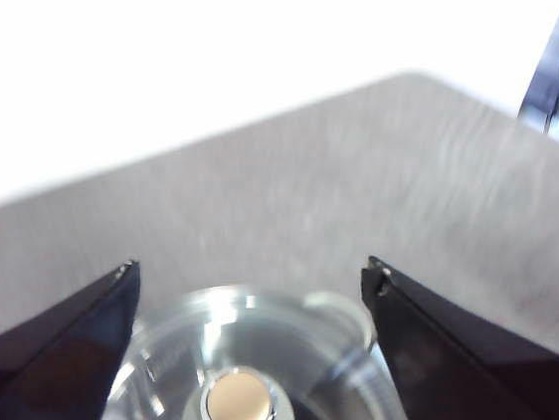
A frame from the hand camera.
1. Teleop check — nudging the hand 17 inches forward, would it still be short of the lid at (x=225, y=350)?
No
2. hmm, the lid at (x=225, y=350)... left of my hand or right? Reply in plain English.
Left, I think.
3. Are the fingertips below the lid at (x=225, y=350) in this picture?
No.
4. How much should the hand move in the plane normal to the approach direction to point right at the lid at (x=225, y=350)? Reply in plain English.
The gripper should go 0.9 inches to the left and 7.7 inches down.
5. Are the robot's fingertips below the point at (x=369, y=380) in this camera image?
No.
